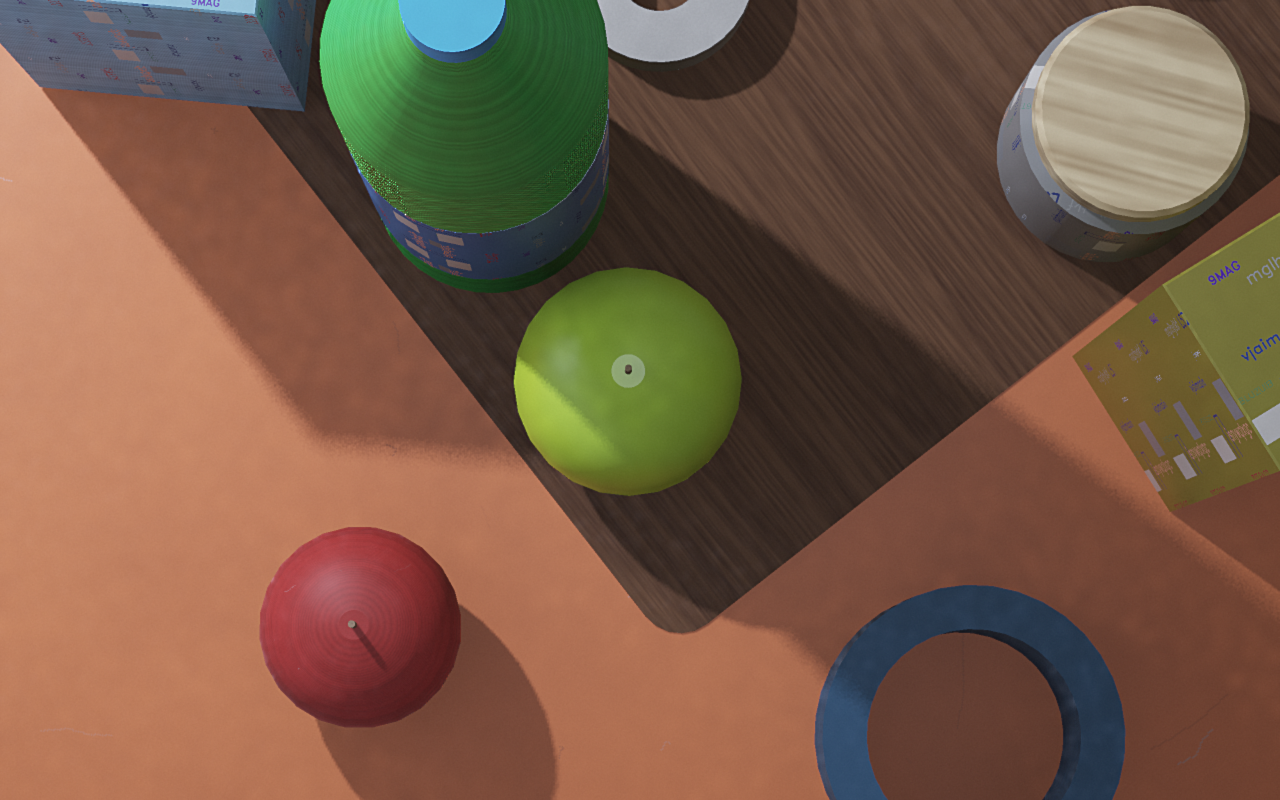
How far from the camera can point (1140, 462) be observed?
4.108ft

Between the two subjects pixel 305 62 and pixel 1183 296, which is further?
pixel 305 62

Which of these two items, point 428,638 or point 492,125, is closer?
point 492,125

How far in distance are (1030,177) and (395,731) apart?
30.7 centimetres

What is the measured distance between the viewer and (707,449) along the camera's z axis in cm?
120.2

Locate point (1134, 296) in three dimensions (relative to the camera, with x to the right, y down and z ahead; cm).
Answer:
(18.4, -3.9, 126.2)

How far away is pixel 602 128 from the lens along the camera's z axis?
108.8 cm

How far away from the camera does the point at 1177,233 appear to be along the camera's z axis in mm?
1225

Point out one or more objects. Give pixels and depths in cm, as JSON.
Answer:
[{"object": "jar", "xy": [1123, 133], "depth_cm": 116.8}]

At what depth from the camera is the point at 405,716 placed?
121.0cm

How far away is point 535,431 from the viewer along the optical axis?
1.20m

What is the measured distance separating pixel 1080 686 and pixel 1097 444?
103 mm

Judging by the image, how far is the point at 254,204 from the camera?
1263 millimetres

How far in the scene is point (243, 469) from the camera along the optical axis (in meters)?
1.25

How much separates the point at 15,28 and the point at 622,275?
22.8 centimetres

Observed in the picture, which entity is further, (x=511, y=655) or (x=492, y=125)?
(x=511, y=655)

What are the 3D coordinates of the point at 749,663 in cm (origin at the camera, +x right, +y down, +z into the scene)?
(4.0, 9.7, 124.8)

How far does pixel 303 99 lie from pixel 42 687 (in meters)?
0.24
